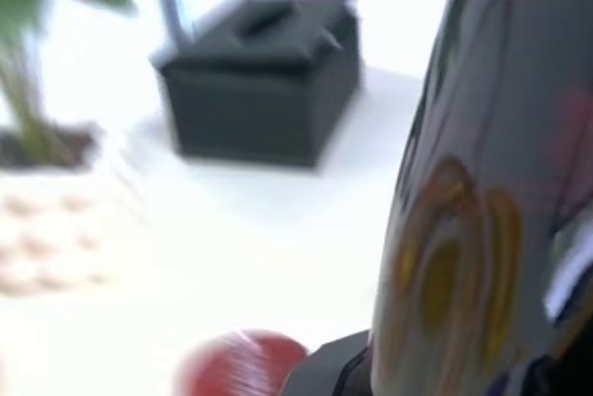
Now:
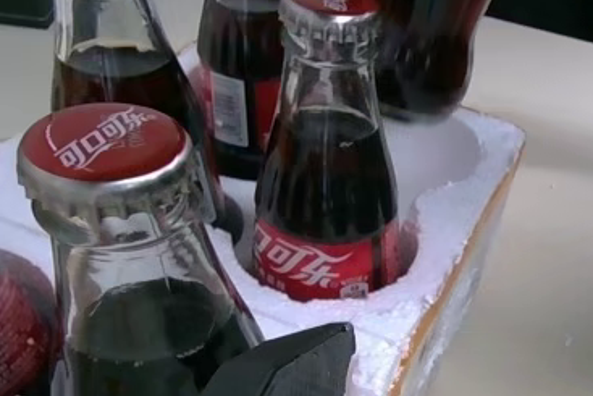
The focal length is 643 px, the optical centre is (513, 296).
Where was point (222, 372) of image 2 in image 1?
on the gripper
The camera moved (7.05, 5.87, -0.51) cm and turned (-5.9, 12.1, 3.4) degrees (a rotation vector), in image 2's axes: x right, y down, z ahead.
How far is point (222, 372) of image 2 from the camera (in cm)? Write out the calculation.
Same point in image 1: it moves with the camera, so can't triangulate
Depth: about 7.6 cm
